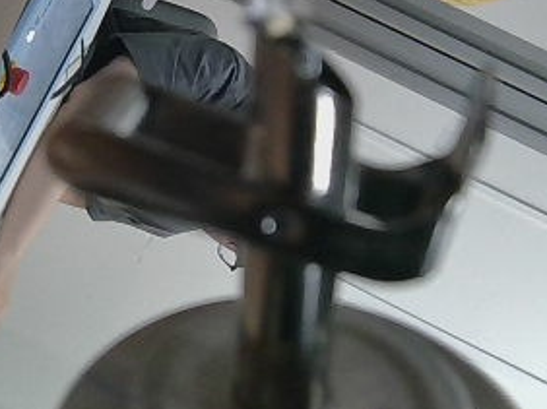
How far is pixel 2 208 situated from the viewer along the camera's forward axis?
127.7cm

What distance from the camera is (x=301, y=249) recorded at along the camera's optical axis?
0.525ft

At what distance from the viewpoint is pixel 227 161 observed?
0.169 m

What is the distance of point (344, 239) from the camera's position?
0.161m

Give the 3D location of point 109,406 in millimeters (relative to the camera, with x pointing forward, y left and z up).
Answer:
(180, 33, -40)

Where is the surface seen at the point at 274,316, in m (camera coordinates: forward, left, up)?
(0.166, 0.000, -0.020)

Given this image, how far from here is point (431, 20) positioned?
0.605m

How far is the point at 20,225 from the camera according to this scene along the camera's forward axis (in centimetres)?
128.4

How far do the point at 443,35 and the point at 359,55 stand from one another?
0.183 ft

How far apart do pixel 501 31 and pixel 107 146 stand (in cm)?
49.3

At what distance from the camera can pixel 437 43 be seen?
60.6 centimetres

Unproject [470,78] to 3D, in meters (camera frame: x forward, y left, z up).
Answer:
(0.609, -0.130, 0.084)

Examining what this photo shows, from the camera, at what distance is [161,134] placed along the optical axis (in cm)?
17.8

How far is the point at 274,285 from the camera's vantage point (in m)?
0.164
